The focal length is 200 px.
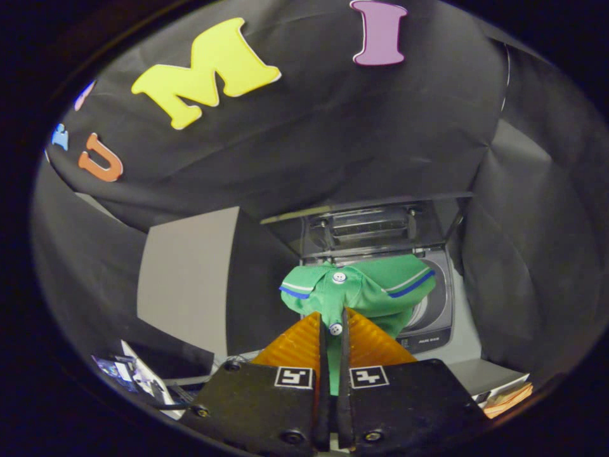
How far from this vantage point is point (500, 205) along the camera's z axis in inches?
18.06

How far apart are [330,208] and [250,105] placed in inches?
16.22

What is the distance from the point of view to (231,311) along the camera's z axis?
0.309 meters

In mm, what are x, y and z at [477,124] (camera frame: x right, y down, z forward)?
(548, -413, 395)

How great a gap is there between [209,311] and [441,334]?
478 millimetres

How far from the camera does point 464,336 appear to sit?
72.2cm

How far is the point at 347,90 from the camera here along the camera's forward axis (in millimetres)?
419

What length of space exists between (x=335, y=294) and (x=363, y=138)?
636 millimetres

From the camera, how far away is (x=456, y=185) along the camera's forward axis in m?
0.641

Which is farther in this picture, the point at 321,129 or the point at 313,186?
the point at 313,186

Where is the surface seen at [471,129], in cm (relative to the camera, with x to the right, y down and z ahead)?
(53.6, -39.4, 42.7)

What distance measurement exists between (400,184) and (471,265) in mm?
607

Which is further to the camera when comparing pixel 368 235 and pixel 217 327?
pixel 368 235

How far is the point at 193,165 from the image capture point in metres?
0.620

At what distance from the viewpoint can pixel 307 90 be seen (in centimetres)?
41.5

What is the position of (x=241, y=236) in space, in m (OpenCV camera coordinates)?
(-0.122, 0.017, 0.380)

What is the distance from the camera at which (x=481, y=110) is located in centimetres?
33.9

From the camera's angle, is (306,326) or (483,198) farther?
(483,198)

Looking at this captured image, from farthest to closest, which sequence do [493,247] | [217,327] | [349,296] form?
[493,247]
[217,327]
[349,296]

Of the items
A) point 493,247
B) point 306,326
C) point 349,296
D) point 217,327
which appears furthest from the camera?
point 493,247

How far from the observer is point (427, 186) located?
29.96 inches

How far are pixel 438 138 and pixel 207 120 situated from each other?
75.5 centimetres

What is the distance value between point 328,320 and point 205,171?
727mm
